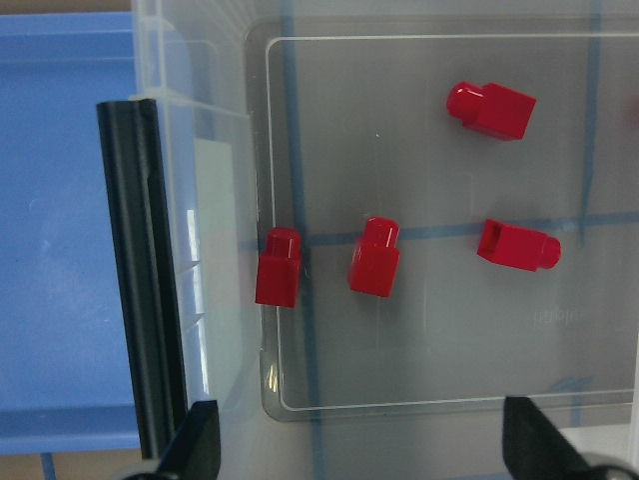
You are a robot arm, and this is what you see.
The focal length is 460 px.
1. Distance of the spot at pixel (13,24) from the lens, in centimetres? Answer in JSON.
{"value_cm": 32.2}
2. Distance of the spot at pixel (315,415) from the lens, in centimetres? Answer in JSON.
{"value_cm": 40.8}
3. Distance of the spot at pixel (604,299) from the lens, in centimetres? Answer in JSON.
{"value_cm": 40.1}
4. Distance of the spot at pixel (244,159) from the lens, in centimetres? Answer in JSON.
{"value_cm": 36.2}
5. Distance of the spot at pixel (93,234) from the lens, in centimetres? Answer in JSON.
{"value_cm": 37.5}
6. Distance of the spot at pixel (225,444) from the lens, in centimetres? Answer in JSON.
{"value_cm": 26.7}
